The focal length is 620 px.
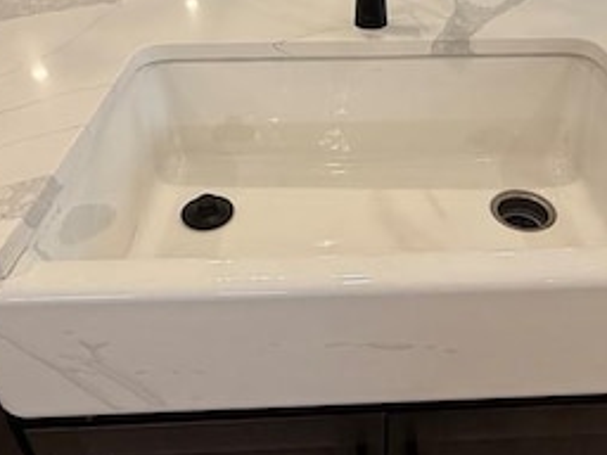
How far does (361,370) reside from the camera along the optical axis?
69 cm

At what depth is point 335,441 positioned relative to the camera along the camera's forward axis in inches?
32.2

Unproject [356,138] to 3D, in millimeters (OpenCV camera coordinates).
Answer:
(95, -156, 1032)

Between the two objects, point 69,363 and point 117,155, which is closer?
point 69,363

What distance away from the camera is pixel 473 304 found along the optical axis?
1.98 ft

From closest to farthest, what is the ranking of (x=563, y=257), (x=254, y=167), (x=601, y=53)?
(x=563, y=257) → (x=601, y=53) → (x=254, y=167)

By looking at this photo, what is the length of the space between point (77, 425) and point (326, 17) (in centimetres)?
65

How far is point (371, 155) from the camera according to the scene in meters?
1.04

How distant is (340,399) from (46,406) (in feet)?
1.02

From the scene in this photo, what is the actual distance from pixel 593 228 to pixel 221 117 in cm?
62

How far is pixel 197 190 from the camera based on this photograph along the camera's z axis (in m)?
1.04

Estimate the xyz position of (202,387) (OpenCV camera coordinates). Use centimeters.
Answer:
(-10, 15, 71)

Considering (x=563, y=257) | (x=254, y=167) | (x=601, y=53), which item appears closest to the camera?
(x=563, y=257)

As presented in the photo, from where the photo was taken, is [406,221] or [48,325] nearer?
[48,325]

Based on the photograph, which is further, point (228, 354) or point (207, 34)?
point (207, 34)

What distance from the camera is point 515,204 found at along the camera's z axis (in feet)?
3.18

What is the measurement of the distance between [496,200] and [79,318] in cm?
63

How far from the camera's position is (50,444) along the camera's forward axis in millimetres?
828

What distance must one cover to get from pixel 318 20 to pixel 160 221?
402mm

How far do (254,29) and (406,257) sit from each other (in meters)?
0.52

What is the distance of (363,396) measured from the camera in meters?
0.73

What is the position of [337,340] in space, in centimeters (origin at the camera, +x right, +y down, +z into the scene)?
(4, 10, 65)

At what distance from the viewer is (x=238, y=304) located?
0.61 m
